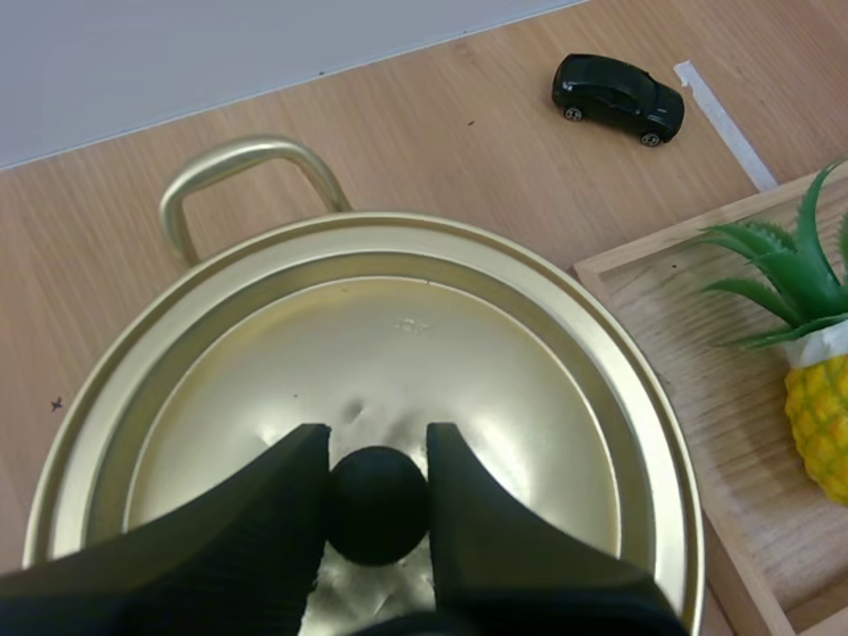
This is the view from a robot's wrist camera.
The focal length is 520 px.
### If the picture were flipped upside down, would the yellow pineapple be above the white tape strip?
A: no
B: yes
B

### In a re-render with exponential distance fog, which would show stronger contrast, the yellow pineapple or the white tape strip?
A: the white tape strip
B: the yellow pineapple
B

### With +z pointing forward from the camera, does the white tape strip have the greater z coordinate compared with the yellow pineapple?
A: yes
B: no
A

